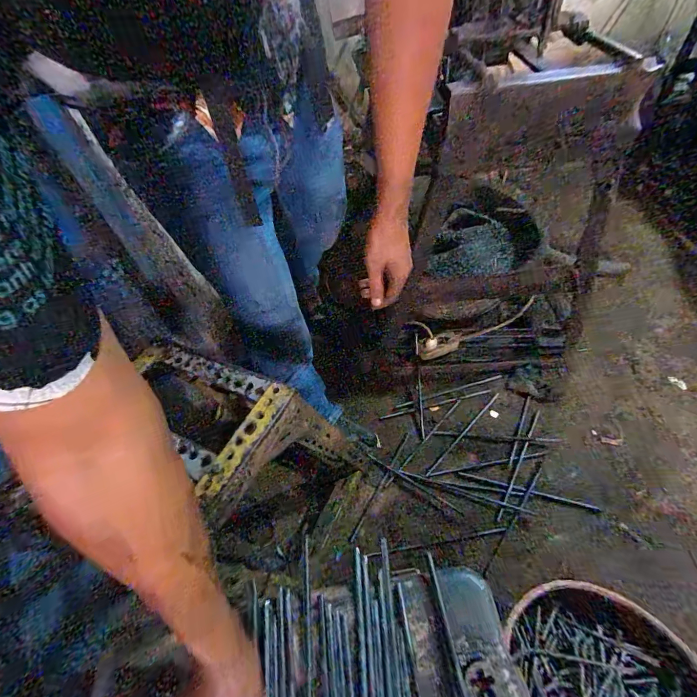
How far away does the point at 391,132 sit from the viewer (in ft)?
1.272

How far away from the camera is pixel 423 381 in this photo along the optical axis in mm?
1044

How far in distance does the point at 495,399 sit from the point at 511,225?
52.5 cm

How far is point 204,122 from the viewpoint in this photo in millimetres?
411

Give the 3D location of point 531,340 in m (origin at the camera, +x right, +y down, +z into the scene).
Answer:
(0.529, -0.023, 1.054)

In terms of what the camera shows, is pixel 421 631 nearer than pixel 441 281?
Yes

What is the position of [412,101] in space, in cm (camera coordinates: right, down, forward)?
(6.4, -24.8, 36.7)

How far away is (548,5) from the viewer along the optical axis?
1.935ft

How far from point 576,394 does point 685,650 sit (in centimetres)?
54.3

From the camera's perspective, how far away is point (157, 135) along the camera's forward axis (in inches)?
15.54

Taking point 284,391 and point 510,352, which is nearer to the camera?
point 284,391

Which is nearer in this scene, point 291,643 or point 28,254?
point 28,254

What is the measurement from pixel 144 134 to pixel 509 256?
1015mm

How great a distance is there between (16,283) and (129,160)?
11.63 inches

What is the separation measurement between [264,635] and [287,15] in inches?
28.07

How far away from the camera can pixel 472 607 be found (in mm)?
439

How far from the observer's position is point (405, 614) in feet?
1.443

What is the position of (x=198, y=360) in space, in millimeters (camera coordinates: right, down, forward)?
(-213, 17, 517)

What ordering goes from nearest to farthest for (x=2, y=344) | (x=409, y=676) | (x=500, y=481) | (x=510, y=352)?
(x=2, y=344) < (x=409, y=676) < (x=500, y=481) < (x=510, y=352)

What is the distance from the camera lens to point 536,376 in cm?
100.8

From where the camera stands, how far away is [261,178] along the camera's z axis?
20.61 inches

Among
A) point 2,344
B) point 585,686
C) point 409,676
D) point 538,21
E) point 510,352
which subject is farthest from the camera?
point 510,352

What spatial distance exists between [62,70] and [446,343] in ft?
3.341
